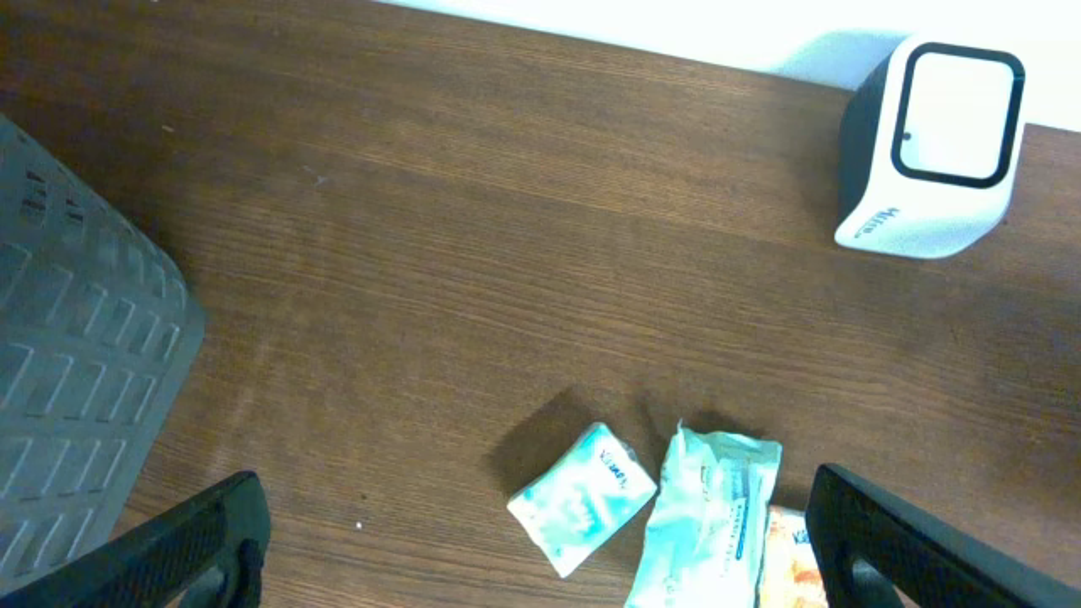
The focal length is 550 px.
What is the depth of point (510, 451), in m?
0.353
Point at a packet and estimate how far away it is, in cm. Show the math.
Position in the image: (583, 499)
Endpoints: (534, 542), (632, 452)
Span in the image = sqrt((632 - 534)**2 + (542 - 452)**2) = 133 px
Real span ~ 7.7 cm
Distance = focal length * real span / span in the image = 550 * 7.7 / 133 = 31.8 cm
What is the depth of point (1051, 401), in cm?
37.7
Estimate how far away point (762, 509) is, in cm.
31.7
